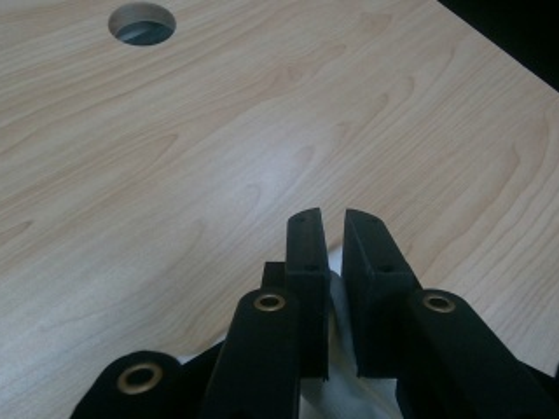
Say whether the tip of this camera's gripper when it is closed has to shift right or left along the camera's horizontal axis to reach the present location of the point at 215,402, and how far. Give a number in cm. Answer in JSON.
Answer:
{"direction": "left", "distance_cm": 2.3}

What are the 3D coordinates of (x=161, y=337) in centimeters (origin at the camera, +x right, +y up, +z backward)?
(-6.1, -6.6, -19.8)

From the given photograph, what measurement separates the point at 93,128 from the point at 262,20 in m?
0.164

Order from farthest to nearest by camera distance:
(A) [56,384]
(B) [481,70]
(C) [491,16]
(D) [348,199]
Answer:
(C) [491,16]
(B) [481,70]
(D) [348,199]
(A) [56,384]

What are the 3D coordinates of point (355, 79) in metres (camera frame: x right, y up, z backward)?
(0.060, 0.103, -0.298)

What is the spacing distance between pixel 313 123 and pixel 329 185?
5.2 centimetres

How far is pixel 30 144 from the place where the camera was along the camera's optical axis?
240 mm

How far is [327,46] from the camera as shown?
0.311 metres

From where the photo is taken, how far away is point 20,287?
20.2 cm

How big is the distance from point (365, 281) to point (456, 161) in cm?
23.4

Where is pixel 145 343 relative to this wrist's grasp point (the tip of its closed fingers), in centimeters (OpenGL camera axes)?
(-8.3, -6.1, -8.3)

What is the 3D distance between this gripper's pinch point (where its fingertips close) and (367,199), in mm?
144

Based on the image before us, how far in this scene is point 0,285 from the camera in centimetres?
20.1

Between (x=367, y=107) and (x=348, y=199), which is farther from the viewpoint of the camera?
(x=367, y=107)

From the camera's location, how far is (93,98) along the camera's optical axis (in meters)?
0.261

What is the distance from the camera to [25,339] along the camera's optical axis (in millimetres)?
191

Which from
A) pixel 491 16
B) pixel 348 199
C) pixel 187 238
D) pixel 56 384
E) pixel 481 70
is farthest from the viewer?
pixel 491 16

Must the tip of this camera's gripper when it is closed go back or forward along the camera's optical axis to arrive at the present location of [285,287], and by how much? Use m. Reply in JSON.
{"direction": "back", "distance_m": 0.036}

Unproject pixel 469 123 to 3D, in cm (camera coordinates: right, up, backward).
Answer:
(15.0, 6.8, -29.2)

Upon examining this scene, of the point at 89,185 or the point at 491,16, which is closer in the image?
the point at 89,185

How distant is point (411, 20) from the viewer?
340mm

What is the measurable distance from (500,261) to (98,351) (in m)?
0.243

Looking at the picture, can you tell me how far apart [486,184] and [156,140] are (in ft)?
0.762

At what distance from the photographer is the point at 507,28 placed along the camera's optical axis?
35.6 centimetres

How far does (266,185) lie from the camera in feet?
0.807

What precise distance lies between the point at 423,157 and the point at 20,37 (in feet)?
0.992

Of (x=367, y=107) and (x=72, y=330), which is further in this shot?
(x=367, y=107)
